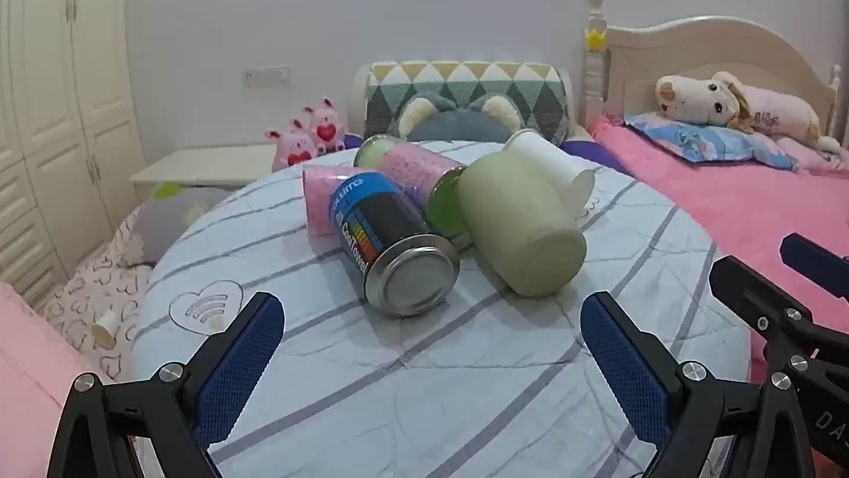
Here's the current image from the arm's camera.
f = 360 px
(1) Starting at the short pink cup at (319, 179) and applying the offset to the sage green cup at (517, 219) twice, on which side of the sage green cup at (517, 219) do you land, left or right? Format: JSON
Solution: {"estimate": "right"}
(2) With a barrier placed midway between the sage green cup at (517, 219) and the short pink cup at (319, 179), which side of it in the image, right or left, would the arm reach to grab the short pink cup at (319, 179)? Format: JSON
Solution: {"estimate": "left"}
